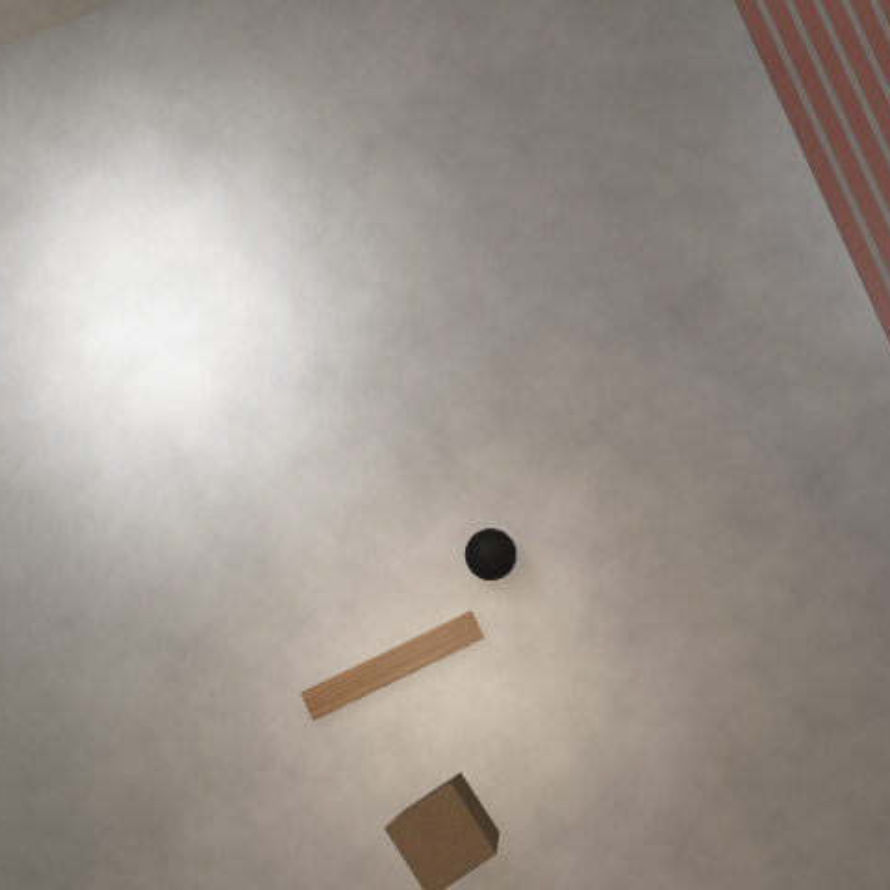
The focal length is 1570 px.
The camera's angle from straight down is 10°.
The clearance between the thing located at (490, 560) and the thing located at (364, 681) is 24 millimetres.
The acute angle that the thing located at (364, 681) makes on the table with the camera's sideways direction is 25°.
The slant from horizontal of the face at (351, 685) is 0°.
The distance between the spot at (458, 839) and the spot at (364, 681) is 192 millimetres.
